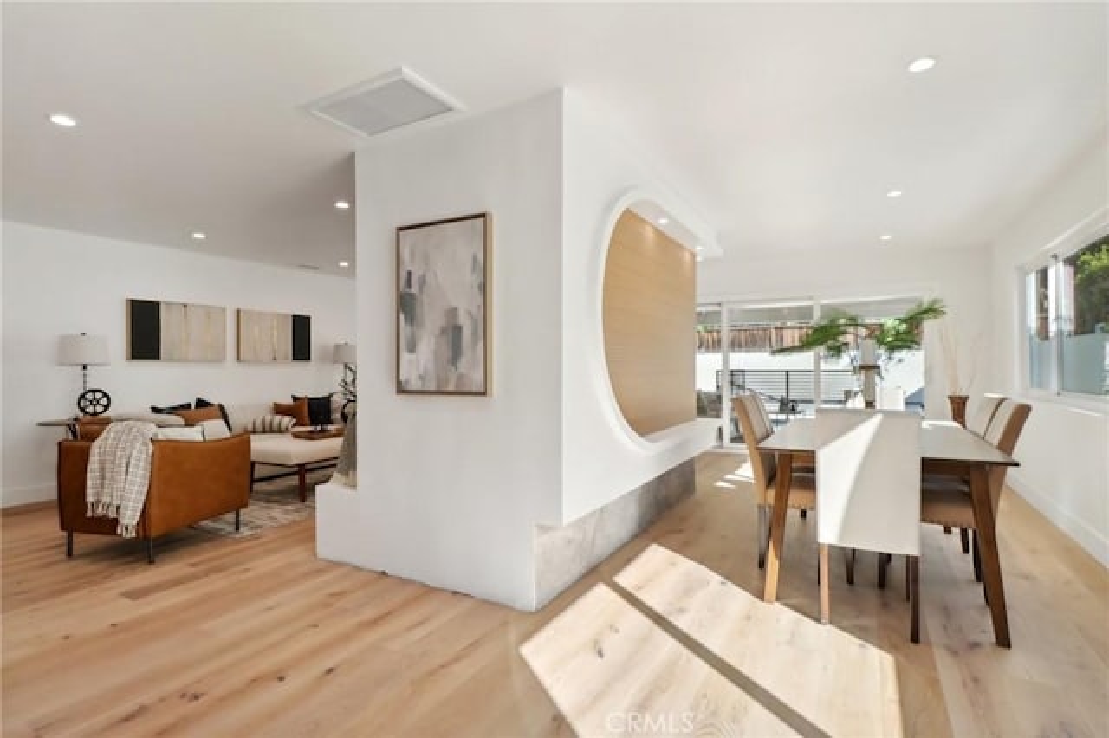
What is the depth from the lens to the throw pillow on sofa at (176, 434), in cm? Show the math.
Opposite edges: (154, 433), (203, 433)
Real size across the view ≈ 32.8 cm
Size in the image = 203 − 154 = 49 px
Focal length ≈ 550 px
Depth = focal length × real size ÷ size in the image = 550 × 32.8 ÷ 49 = 368.2 cm
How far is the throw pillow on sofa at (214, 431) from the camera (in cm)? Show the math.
Opposite edges: (201, 433), (228, 427)
Real size across the view ≈ 23.8 cm
Size in the image = √((228 − 201)² + (433 − 427)²) = 28 px
Depth = focal length × real size ÷ size in the image = 550 × 23.8 ÷ 28 = 467.5 cm
